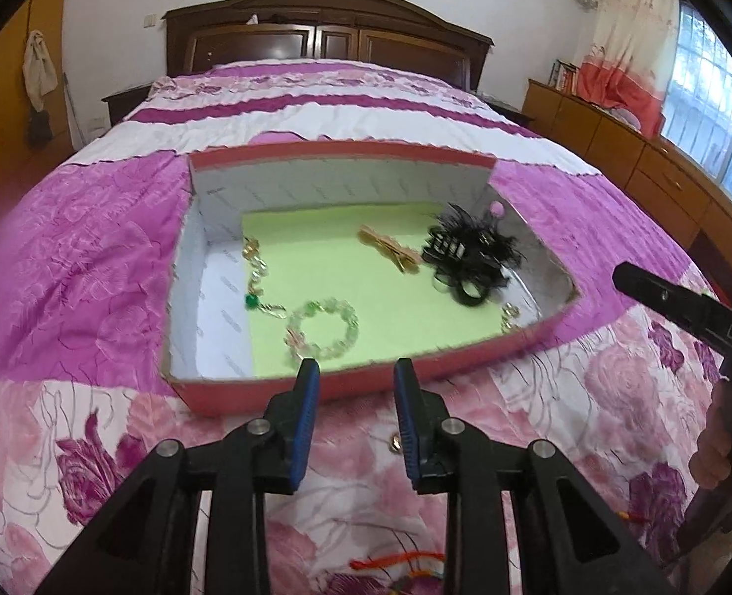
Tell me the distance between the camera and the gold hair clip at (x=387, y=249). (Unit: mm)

258 millimetres

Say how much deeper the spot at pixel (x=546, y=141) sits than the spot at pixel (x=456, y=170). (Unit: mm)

605 millimetres

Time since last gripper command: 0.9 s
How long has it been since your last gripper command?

It has been 0.9 s since my last gripper command.

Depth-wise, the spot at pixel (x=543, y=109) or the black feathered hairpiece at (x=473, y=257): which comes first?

the black feathered hairpiece at (x=473, y=257)

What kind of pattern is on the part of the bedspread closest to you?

It has a floral pattern in pink and purple on a white background.

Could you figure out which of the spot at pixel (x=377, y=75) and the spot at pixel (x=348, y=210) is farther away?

the spot at pixel (x=377, y=75)

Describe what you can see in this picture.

An open box with a green lining and several accessories inside sits on a floral bedspread, with a dark wooden headboard behind it and black gripper fingers in front.

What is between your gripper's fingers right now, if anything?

My gripper isn't holding anything; its fingers are open above the bedspread.

